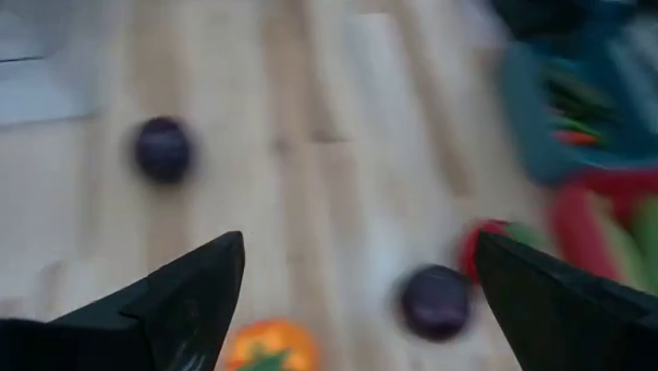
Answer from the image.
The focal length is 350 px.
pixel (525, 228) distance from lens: 30.9 centimeters
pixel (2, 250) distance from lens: 32.2 centimeters
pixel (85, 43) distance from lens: 41.7 centimeters
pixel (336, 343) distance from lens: 31.3 centimeters
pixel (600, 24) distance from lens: 41.5 centimeters
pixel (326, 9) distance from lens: 46.6 centimeters
